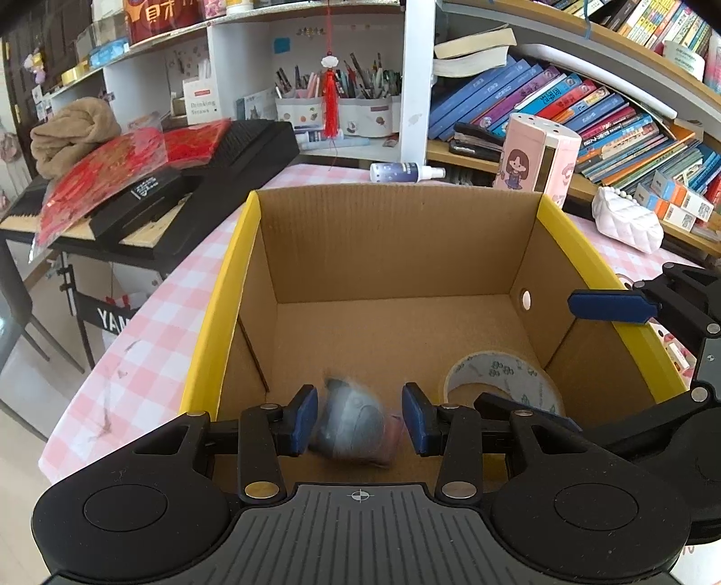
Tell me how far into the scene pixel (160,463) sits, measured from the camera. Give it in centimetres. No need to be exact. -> Roughly 6 centimetres.
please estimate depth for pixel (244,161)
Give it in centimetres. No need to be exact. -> Looks like 46 centimetres.
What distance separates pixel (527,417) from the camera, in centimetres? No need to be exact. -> Maybe 9 centimetres.
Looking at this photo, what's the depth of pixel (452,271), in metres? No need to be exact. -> 0.29 metres.
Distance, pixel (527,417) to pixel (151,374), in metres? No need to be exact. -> Approximately 0.28 metres.
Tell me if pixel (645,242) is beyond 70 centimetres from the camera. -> no
